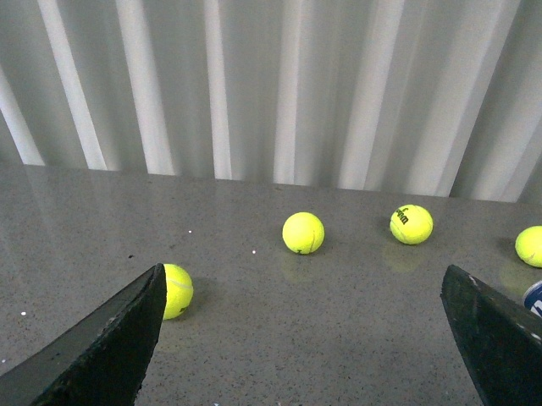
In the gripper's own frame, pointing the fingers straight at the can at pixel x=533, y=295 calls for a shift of 277mm right and 195mm down.
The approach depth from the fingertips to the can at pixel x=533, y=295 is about 189mm.
